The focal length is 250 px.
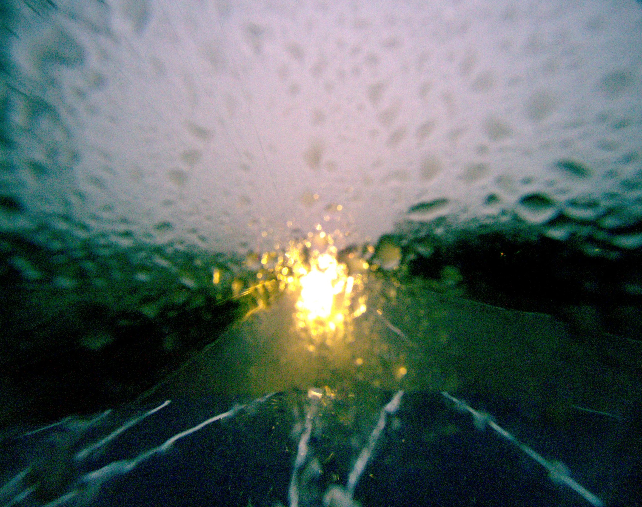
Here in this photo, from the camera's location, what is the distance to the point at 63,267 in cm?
1065

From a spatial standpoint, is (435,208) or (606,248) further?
(435,208)

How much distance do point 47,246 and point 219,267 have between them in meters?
9.19

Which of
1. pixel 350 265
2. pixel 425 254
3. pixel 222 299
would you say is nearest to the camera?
pixel 222 299

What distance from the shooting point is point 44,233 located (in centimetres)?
1071

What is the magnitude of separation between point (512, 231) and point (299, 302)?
12.7 meters

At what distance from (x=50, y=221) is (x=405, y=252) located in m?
31.0

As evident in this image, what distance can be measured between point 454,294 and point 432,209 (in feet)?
74.8

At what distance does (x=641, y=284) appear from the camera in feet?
27.5

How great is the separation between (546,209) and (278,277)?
1804 centimetres

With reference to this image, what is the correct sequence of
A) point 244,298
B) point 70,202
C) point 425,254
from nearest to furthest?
point 244,298 → point 70,202 → point 425,254

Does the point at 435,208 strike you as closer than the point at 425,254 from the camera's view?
No

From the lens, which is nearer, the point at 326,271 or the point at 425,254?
the point at 326,271

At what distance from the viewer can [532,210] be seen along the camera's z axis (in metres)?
14.5

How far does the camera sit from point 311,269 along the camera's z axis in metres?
22.6

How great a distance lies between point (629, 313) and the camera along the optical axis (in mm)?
8383

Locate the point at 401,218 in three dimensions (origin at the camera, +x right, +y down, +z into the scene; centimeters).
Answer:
(1022, -440, 3194)

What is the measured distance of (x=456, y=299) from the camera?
1045 cm

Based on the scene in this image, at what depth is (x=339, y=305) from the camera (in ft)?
31.4

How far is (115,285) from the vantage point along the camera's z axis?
47.4 metres

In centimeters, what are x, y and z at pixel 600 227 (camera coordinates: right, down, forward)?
(1359, -122, 1238)

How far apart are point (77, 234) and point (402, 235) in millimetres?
30077

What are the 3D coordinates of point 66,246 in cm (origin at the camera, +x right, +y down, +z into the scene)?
(-1093, -27, 1059)
